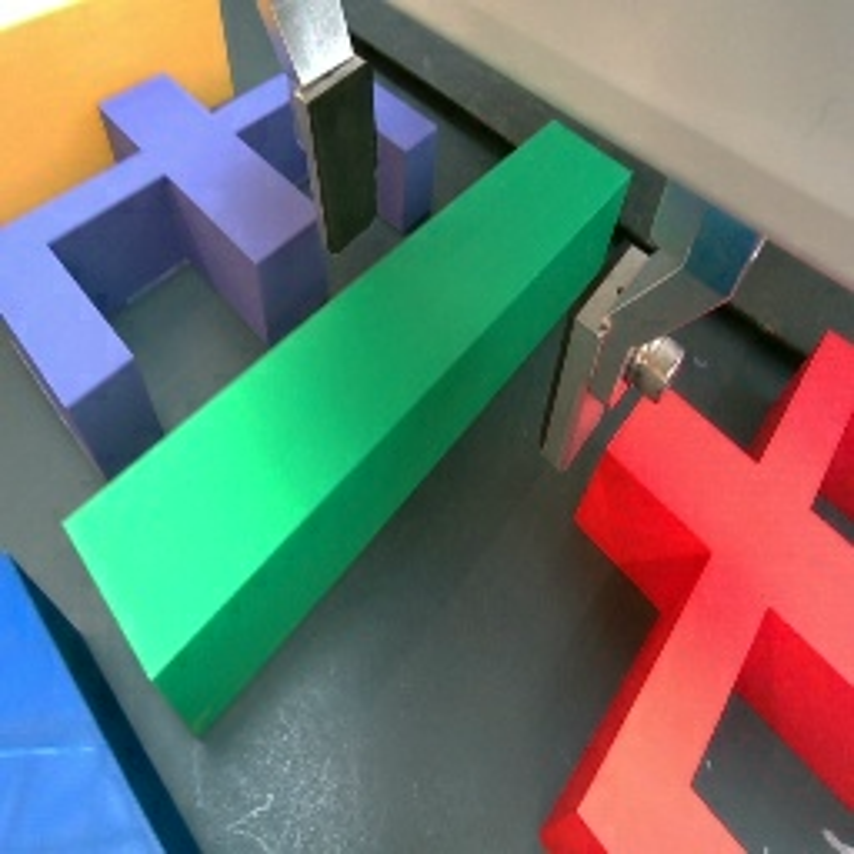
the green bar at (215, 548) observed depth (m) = 0.12
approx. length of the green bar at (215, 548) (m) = 0.19
